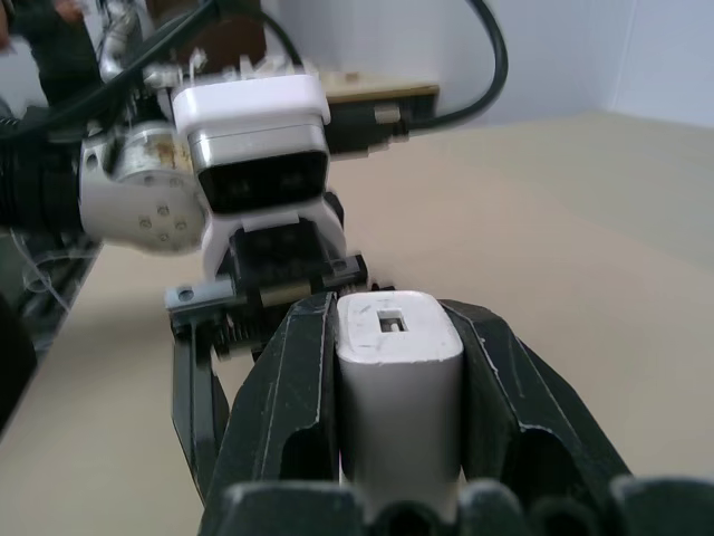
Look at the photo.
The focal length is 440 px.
[request] Quick one: depth of the spot at pixel <356, 265>? Use meters. Round it.
[reply] It's 0.17 m away.
[request] Quick one: depth of the spot at pixel <176, 393>? Use meters. Round it.
[reply] It's 0.14 m away.
[request] Quick one: depth of the white charger @ <397, 380>? Use meters. Round it.
[reply] It's 0.07 m away.
[request] Quick one: depth of the spot at pixel <306, 325>? Use meters. Round it.
[reply] It's 0.08 m away.
[request] Quick one: depth of the spot at pixel <28, 175>? Use meters. Round it.
[reply] It's 0.21 m away.
[request] Quick one: depth of the spot at pixel <341, 315>? Use meters. Round it.
[reply] It's 0.08 m away.
[request] Determine whether the spot at pixel <412, 401> is located at a distance greater than 0.1 m from the camera.
[reply] No
[request] What's the z-distance of the spot at pixel <407, 458> from the camera? Use meters. Round it.
[reply] Close to 0.07 m.
